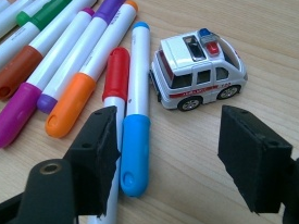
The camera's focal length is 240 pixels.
1. What's the depth to the spot at pixel (195, 174)? I need it in inches. Digits only.
5.8
2. The spot at pixel (107, 2) further away than the toy car at (198, 68)? Reply YES or NO.
YES
3. how far the markers at (53, 58) from the spot at pixel (280, 116)
I need it in inches. Digits only.
6.7
4. Depth estimate for the spot at pixel (65, 172), please. I need it in inches. Digits only.
2.5
5. How far are the toy car at (198, 68) and the spot at pixel (195, 174) from each other? I need it in inches. Digits only.
2.5
6. The spot at pixel (8, 27) to the spot at pixel (107, 2), how far? I need it in inches. Digits only.
3.6
